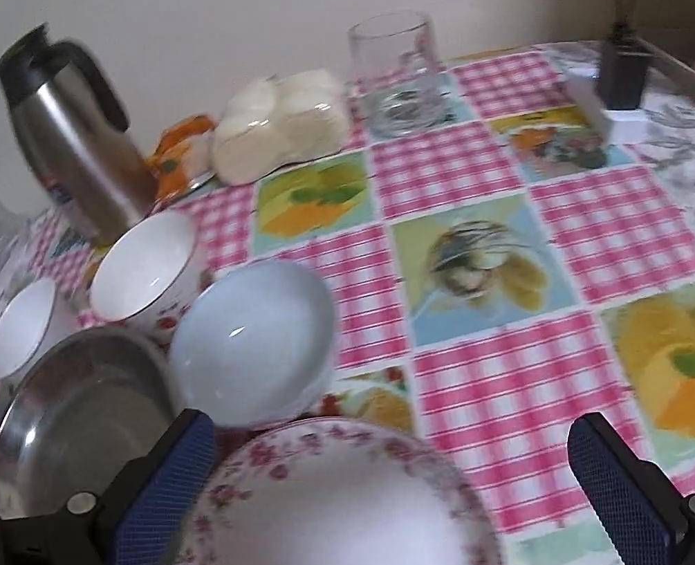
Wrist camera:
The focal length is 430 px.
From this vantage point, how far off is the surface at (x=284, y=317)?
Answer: 11.2 inches
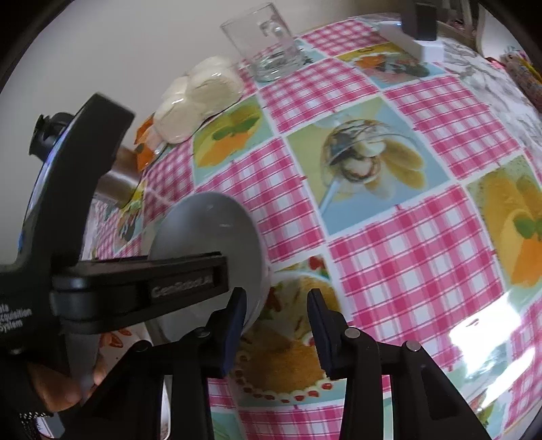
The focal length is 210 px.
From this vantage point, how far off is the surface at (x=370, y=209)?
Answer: 5.6 inches
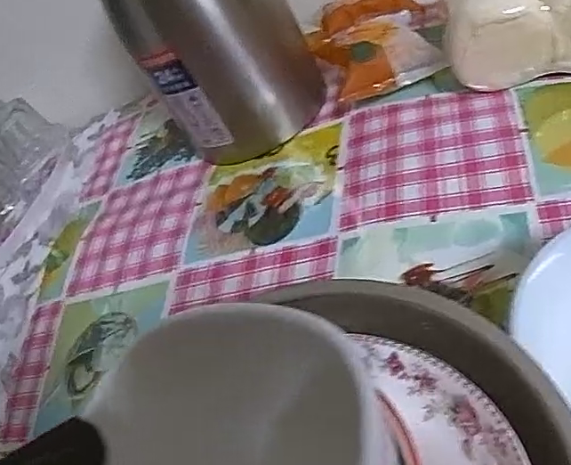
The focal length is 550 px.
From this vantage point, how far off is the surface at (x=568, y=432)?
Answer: 6.1 inches
